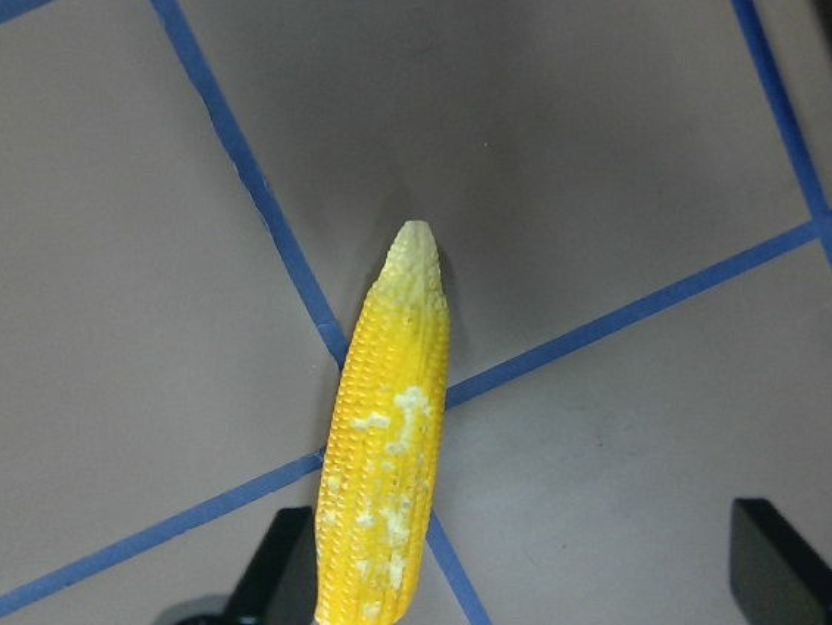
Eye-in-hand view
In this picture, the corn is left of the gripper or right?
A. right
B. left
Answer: B. left
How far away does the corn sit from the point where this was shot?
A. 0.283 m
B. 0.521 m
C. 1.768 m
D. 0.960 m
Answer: A. 0.283 m
